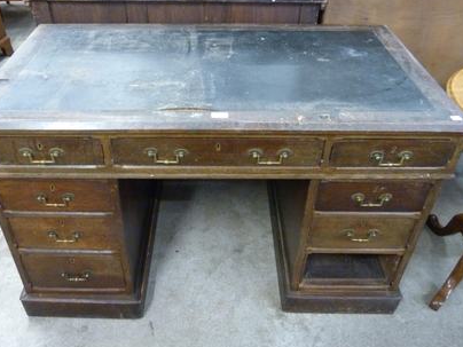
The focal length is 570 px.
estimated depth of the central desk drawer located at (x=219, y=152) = 4.9 feet.
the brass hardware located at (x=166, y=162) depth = 4.9 feet.
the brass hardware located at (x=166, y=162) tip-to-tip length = 0.4 feet.
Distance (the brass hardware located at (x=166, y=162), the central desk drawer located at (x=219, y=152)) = 0.5 feet.
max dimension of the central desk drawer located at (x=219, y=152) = 1.8 feet.
